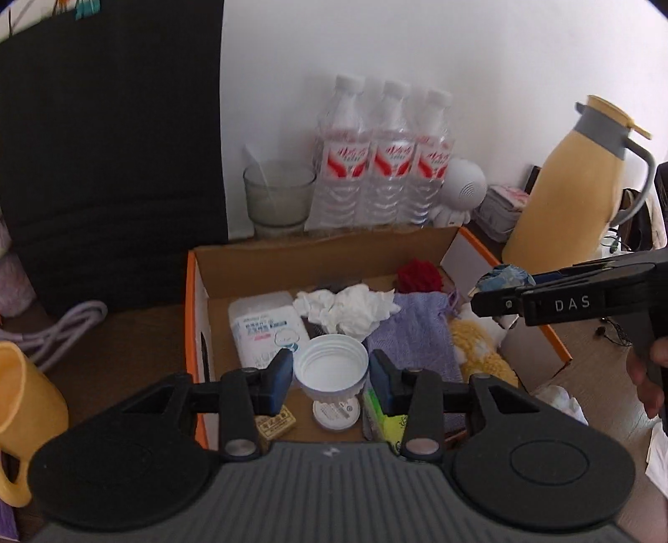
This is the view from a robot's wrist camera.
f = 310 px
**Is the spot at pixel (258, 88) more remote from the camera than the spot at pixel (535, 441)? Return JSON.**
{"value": true}

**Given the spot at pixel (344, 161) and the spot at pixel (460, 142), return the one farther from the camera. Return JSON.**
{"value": "spot at pixel (460, 142)"}

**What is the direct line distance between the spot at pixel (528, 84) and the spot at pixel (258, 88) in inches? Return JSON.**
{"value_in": 17.7}

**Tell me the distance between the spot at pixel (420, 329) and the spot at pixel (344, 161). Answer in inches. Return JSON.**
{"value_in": 8.1}

